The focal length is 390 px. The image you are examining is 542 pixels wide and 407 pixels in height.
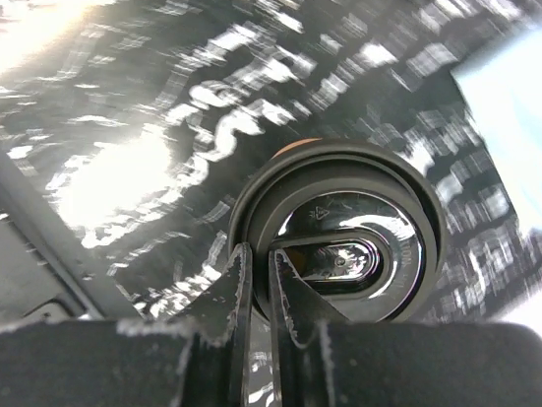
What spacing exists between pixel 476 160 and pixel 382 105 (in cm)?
14.3

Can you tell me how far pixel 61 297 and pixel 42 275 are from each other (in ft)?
0.09

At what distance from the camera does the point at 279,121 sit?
40.0cm

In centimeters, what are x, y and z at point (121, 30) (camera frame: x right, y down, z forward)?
(-13.8, -15.9, 34.9)

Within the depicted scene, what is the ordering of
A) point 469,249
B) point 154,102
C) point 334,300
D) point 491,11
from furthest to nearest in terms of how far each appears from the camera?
point 469,249 > point 491,11 > point 154,102 > point 334,300

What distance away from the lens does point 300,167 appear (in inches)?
5.50

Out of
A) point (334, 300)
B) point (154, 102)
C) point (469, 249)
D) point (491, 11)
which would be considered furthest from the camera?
point (469, 249)

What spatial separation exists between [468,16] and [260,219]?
41.7 cm

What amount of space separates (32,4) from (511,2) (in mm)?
493

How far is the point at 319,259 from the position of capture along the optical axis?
0.14 metres

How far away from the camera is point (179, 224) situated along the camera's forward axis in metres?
0.40

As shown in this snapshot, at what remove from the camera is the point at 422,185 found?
0.479 feet

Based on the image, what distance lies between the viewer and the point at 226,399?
0.220 feet

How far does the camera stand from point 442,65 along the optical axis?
42.8 centimetres

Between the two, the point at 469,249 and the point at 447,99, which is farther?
the point at 469,249

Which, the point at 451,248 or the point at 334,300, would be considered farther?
the point at 451,248

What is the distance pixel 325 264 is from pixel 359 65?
31.9 cm

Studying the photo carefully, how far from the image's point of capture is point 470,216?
47.7cm

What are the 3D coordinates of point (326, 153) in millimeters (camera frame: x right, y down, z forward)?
(20, -18, 139)

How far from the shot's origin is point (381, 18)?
0.40m

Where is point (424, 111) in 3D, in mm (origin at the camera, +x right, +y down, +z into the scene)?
(173, -103, 434)

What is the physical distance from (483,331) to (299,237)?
0.345 ft

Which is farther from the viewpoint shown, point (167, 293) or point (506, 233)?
point (506, 233)
